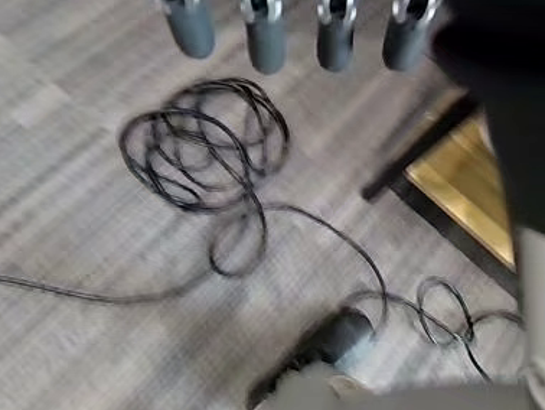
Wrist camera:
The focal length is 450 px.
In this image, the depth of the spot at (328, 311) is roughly 64.1 cm.
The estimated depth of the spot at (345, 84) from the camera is 71.9 cm.
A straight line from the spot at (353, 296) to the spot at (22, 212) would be 46.9 cm long.
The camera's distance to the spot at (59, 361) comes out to 57.8 cm.
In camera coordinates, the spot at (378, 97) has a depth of 71.9 cm.
